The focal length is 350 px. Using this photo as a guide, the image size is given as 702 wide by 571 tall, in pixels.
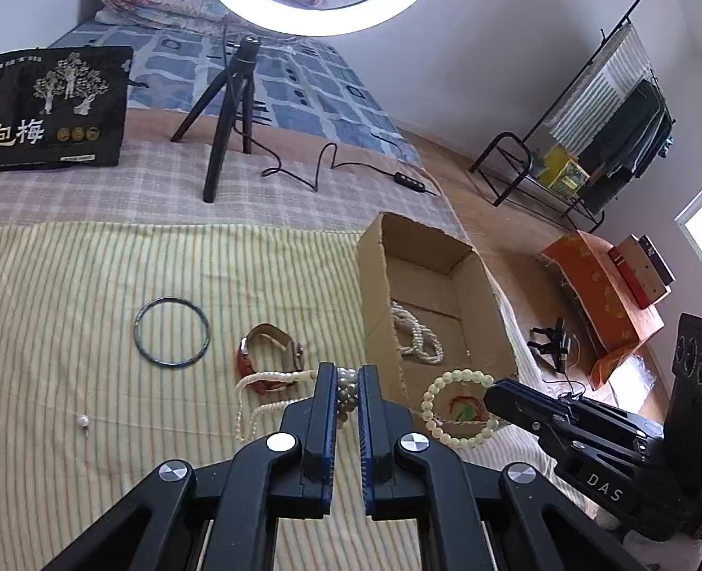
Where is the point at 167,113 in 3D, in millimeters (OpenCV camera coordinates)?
(-286, -270, 444)

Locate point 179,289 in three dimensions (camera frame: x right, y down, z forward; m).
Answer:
(-0.159, 0.004, 0.297)

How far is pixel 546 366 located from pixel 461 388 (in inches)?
37.94

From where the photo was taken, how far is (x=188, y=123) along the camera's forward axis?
40.7 cm

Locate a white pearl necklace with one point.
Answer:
[276,376]

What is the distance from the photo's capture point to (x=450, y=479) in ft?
0.207

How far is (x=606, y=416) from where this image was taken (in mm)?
164

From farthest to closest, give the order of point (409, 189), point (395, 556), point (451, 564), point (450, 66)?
point (450, 66) → point (409, 189) → point (395, 556) → point (451, 564)

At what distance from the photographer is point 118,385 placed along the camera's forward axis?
219mm

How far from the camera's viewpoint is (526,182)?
89.38 inches

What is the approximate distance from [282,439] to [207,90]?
1.425 feet

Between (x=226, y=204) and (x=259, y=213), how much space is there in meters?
0.043

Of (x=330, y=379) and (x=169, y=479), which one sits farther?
(x=330, y=379)

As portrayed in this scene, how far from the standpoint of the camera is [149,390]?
0.231 m

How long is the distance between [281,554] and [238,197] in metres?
0.390

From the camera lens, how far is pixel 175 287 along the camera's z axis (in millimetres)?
296

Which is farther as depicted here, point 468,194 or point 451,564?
point 468,194

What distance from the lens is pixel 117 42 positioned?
0.563 m
